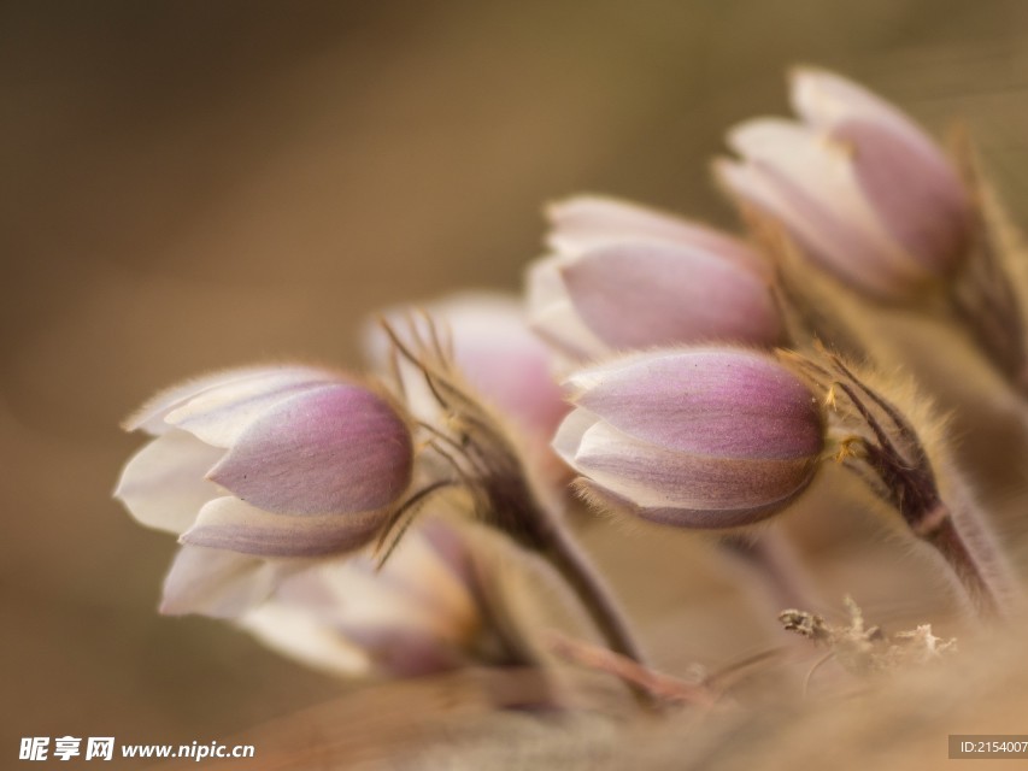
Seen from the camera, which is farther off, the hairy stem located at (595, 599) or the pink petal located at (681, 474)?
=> Looks like the hairy stem.
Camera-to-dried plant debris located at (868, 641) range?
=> About 17.7cm from the camera.
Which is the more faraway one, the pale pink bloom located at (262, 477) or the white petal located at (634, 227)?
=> The white petal.
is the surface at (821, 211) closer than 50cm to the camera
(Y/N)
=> Y
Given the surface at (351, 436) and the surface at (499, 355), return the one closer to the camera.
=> Should be the surface at (351, 436).
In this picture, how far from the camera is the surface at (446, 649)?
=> Roughly 23.1cm from the viewpoint.
